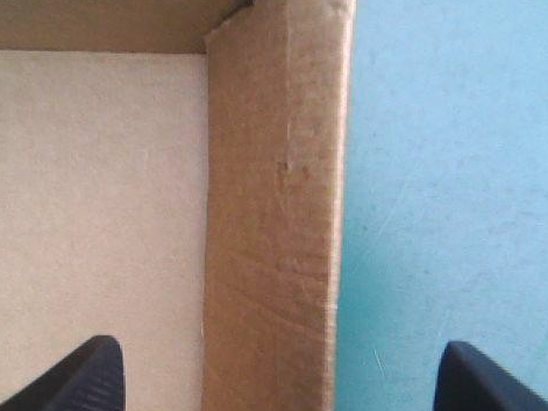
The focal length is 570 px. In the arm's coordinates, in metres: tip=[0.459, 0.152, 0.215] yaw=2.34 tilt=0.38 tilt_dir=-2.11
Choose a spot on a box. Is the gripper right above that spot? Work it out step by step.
Box: pixel (123, 176)
Going straight down, the gripper lands at: (305, 304)
Gap right in the picture ≈ -0.079 m
Gap up in the picture ≈ 0.053 m
Picture right, in the arm's axes = (cos(yaw), sin(yaw)) = (cos(2.34), sin(2.34)) = (-0.696, 0.718)
Picture up, in the arm's axes = (-sin(yaw), cos(yaw)) = (-0.718, -0.696)
Move = gap right · picture right + gap up · picture up = -0.079 · (-0.696, 0.718) + 0.053 · (-0.718, -0.696) = (0.017, -0.094) m
Goal = tip + move = (0.459, 0.152) + (0.017, -0.094) = (0.476, 0.058) m
Length of the move = √(0.017² + (-0.094)²) = 0.096 m
Lined up (within 0.02 m)? 0.096 ≥ 0.02, so no
